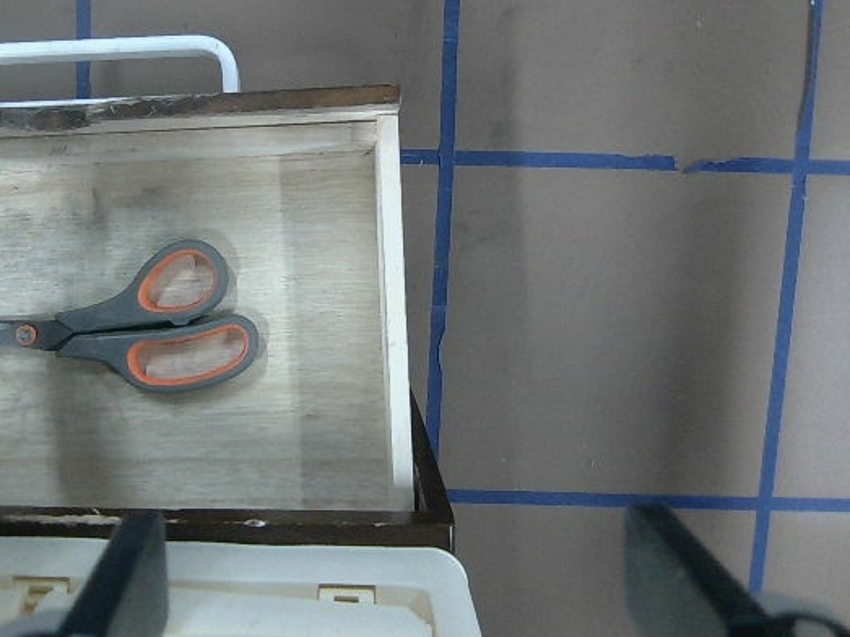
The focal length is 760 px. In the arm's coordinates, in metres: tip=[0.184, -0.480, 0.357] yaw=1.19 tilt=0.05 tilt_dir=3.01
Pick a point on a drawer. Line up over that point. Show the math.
Drawer: pixel (387, 312)
Going straight down, the gripper lands at: (363, 327)
Gap right in the picture ≈ 0.011 m
Gap up in the picture ≈ 0.014 m
Picture right, in the arm's axes = (cos(yaw), sin(yaw)) = (cos(1.19), sin(1.19)) = (0.372, 0.928)
Picture up, in the arm's axes = (-sin(yaw), cos(yaw)) = (-0.928, 0.372)
Move = gap right · picture right + gap up · picture up = 0.011 · (0.372, 0.928) + 0.014 · (-0.928, 0.372) = (-0.009, 0.015) m
Goal = tip + move = (0.184, -0.480) + (-0.009, 0.015) = (0.175, -0.465) m
Distance to move = √((-0.009)² + 0.015²) = 0.017 m
Lined up before the move (within 0.02 m)? 0.017 < 0.02, so yes
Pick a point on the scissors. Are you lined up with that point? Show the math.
Scissors: pixel (121, 338)
Going straight down, the gripper lands at: (363, 327)
Gap right in the picture ≈ -0.126 m
Gap up in the picture ≈ -0.002 m
Picture right, in the arm's axes = (cos(yaw), sin(yaw)) = (cos(1.19), sin(1.19)) = (0.372, 0.928)
Picture up, in the arm's axes = (-sin(yaw), cos(yaw)) = (-0.928, 0.372)
Move = gap right · picture right + gap up · picture up = -0.126 · (0.372, 0.928) + (-0.002) · (-0.928, 0.372) = (-0.045, -0.118) m
Goal = tip + move = (0.184, -0.480) + (-0.045, -0.118) = (0.139, -0.598) m
Distance to move = √((-0.045)² + (-0.118)²) = 0.126 m
Lined up (within 0.02 m)? 0.126 ≥ 0.02, so no
